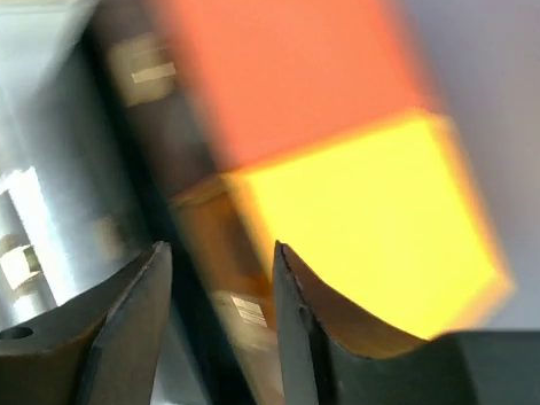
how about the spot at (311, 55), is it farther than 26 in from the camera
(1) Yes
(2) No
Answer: (2)
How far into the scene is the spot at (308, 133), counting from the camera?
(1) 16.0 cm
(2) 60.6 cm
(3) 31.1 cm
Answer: (3)
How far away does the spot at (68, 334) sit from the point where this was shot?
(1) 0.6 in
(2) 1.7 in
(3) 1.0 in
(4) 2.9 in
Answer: (4)
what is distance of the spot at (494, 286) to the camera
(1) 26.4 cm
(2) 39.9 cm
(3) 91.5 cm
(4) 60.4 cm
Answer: (2)
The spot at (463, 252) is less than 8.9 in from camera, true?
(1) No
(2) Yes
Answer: (1)
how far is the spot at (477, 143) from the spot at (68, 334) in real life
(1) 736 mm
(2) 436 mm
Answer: (2)
